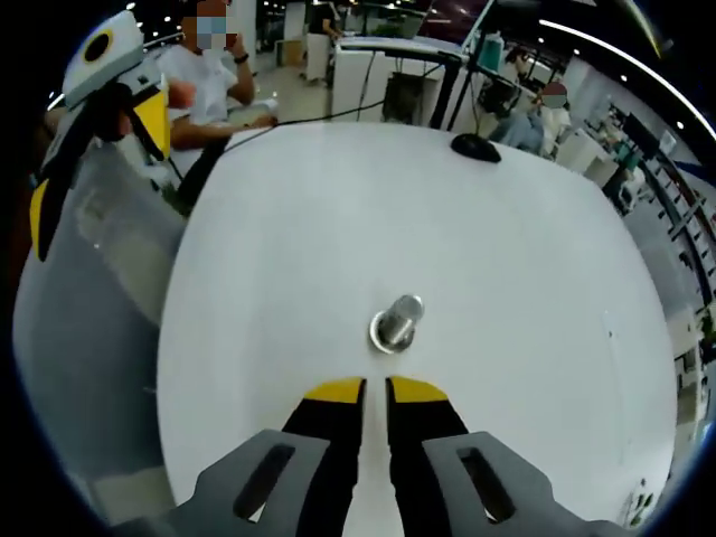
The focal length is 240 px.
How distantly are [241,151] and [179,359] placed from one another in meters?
0.326

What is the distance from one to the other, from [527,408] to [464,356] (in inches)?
3.70

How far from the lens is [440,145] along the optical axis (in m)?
0.377

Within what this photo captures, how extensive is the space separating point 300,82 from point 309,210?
12.669ft

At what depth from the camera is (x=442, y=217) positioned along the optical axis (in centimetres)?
27.4

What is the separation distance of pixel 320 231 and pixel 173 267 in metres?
0.174

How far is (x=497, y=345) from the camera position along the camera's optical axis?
19.6 cm

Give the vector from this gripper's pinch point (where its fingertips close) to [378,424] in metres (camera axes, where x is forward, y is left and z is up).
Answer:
(0.029, -0.006, -0.053)

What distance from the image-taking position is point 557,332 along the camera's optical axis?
8.21 inches

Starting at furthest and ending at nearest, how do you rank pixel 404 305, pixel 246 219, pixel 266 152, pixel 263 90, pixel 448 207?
pixel 263 90
pixel 266 152
pixel 448 207
pixel 246 219
pixel 404 305

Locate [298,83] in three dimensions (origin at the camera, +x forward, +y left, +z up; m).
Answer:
(2.624, 1.025, 2.873)

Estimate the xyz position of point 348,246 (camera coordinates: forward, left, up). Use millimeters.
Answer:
(235, 18, 27)

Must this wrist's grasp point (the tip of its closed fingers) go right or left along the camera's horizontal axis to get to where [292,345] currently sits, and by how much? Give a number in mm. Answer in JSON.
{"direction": "left", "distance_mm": 63}

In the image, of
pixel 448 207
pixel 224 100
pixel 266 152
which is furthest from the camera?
pixel 224 100

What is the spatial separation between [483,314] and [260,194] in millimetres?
290

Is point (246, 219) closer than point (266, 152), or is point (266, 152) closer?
point (246, 219)

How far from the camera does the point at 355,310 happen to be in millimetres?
202

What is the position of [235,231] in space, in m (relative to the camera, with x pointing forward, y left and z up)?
(0.232, 0.144, 0.047)

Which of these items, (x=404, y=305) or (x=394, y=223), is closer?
(x=404, y=305)

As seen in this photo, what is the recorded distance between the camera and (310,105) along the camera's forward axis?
6.780 feet

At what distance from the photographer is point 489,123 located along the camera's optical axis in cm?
201.9

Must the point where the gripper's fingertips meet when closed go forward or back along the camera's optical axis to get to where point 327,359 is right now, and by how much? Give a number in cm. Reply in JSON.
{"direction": "forward", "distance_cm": 5.2}

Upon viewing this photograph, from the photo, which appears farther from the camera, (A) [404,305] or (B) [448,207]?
(B) [448,207]

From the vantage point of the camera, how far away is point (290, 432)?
6.7 centimetres

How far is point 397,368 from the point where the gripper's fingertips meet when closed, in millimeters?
60

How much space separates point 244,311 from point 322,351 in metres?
0.079

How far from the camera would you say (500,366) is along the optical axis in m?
0.186
